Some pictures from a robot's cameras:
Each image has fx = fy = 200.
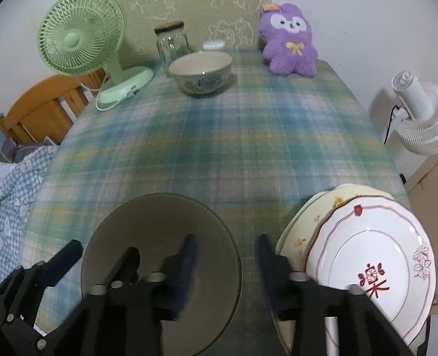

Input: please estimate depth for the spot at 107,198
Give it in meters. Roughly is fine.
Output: 0.25m
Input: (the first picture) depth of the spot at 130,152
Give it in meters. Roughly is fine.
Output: 0.30m
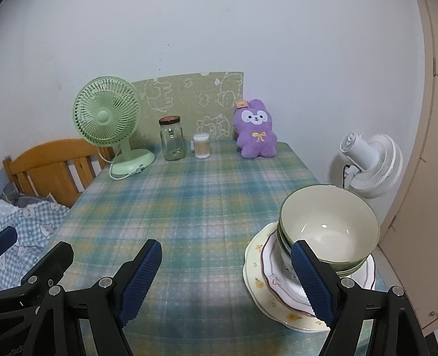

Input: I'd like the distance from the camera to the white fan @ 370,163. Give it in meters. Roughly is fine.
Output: 0.59m
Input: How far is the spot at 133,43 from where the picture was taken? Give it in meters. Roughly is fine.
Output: 0.54m
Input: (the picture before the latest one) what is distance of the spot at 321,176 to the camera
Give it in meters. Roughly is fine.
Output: 0.24m
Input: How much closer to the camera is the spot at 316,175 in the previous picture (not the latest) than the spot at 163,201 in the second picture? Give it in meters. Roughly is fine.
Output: 0.21m
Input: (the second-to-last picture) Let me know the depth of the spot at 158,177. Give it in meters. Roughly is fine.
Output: 0.26m
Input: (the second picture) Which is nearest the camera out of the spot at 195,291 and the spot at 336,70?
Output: the spot at 195,291
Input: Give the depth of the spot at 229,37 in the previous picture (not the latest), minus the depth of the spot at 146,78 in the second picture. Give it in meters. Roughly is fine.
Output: -0.17m
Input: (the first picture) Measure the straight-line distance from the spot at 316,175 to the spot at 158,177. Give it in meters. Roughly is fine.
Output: 0.22m
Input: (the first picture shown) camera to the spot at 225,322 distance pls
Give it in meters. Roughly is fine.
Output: 0.10m
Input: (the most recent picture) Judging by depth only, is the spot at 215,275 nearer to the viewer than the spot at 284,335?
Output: no
